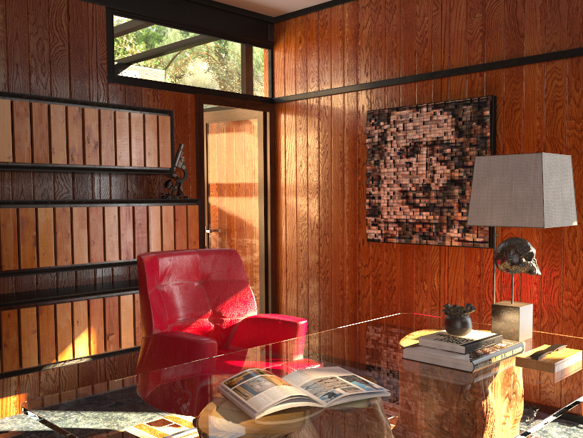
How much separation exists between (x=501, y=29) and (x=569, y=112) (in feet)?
2.09

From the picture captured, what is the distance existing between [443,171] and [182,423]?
2609 mm

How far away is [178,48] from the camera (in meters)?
4.33

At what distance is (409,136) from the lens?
13.0 ft

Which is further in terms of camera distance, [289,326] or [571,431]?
[571,431]

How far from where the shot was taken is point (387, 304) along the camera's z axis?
4.20 meters

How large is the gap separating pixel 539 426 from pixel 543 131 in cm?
223

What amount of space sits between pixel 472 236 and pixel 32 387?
2.68m

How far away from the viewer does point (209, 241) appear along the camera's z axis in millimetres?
5308

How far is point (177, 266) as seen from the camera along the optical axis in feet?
10.0

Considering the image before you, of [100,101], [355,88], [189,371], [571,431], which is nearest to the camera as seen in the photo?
[189,371]

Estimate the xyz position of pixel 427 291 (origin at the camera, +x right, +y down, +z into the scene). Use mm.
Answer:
(859, 457, 3977)

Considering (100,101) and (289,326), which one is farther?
(100,101)

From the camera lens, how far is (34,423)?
343cm

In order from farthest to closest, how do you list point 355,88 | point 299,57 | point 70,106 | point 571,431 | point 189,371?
point 299,57 → point 355,88 → point 70,106 → point 571,431 → point 189,371

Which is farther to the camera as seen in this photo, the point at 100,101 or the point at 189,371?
the point at 100,101

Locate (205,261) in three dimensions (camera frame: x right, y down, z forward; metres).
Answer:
(-0.43, 0.21, 3.13)

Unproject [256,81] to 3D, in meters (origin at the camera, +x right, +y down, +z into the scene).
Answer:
(-0.26, -1.03, 4.82)

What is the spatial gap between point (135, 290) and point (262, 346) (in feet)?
5.11

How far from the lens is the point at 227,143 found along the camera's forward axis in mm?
5158

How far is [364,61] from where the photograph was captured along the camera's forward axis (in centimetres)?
428

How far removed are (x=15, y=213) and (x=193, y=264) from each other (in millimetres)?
957

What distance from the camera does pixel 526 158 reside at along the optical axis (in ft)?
7.65
